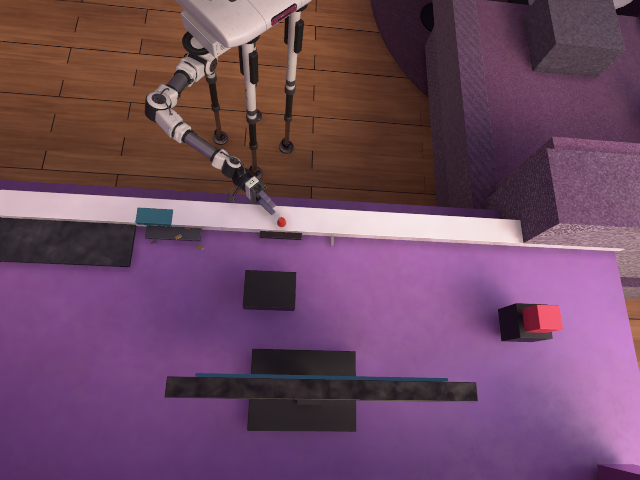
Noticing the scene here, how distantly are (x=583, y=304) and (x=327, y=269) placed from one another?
1036mm

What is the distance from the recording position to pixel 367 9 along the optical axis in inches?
131.67

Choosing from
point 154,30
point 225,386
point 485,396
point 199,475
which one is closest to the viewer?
point 225,386

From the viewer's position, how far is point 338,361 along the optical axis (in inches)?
60.00

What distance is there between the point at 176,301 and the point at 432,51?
2.497 metres

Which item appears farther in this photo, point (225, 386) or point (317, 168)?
point (317, 168)

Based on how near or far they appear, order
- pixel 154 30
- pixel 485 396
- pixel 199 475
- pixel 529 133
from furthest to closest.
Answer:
pixel 154 30 > pixel 529 133 > pixel 485 396 > pixel 199 475

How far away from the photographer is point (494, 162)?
7.181ft

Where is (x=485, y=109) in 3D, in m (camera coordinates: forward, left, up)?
(2.284, -0.861, 0.679)

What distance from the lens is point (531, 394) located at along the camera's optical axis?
63.71 inches

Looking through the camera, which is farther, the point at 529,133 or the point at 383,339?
the point at 529,133

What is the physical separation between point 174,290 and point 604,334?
165.9cm

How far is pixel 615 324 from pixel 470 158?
0.959 metres

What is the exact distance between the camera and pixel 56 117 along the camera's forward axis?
2780 mm

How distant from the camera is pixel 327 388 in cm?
89.5

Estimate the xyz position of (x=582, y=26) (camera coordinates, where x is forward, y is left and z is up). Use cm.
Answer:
(238.3, -142.4, 115.8)

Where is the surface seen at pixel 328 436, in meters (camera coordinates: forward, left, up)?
(1.496, -0.029, -0.669)

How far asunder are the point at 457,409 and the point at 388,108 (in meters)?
2.150

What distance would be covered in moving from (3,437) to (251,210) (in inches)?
42.64

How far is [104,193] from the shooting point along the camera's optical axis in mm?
1779

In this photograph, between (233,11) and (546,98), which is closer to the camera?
(233,11)

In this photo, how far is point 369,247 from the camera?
5.668 ft

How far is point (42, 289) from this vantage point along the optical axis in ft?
5.057
